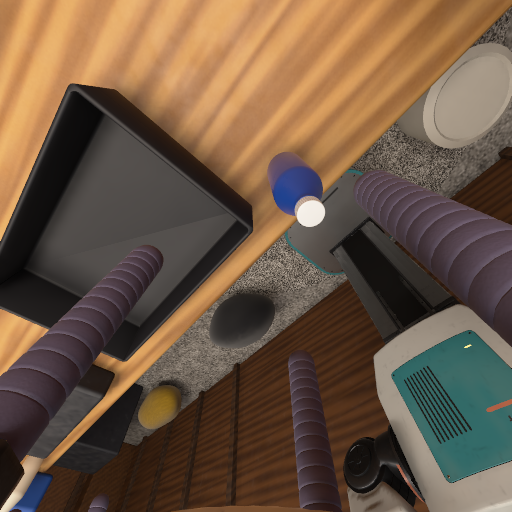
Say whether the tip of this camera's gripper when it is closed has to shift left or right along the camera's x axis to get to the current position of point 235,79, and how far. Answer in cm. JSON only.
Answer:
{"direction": "left", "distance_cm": 4.1}

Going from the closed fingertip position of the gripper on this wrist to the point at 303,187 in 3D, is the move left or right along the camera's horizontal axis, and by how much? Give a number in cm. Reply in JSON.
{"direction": "right", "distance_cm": 5.0}

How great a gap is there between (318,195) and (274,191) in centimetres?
6.2

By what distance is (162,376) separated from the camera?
2.297m

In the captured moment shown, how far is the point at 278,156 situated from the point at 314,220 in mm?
198

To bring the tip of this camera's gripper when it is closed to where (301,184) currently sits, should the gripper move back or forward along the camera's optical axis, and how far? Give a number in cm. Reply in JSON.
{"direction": "forward", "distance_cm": 16.6}

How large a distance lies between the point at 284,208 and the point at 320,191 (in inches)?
2.03

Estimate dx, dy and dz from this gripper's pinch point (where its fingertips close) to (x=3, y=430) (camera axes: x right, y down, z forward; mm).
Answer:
(-63, 27, -87)

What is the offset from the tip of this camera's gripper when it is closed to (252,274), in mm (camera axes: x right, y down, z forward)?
(-33, 119, 1589)

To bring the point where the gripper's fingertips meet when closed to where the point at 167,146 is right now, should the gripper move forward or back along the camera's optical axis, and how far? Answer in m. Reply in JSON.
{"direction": "forward", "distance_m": 0.237}

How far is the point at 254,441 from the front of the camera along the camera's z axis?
159.2cm

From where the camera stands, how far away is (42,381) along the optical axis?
0.063 meters

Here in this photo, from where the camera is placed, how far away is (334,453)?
1.172 metres

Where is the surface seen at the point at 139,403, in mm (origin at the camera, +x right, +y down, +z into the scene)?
(-1188, 1504, 2515)

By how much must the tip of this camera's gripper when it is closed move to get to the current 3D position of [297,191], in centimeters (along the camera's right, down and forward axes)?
(4.3, -9.0, 16.2)

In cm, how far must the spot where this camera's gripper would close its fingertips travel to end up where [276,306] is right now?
179.5

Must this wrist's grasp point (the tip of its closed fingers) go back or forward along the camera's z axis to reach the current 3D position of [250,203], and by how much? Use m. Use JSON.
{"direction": "forward", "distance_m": 0.354}

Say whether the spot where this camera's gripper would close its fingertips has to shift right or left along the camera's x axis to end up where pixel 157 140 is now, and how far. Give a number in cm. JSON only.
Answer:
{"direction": "left", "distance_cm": 15.3}

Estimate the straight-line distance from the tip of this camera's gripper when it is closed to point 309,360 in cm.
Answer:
6.3

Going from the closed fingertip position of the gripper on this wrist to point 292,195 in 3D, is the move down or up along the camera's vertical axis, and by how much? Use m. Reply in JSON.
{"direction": "up", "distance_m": 0.086}
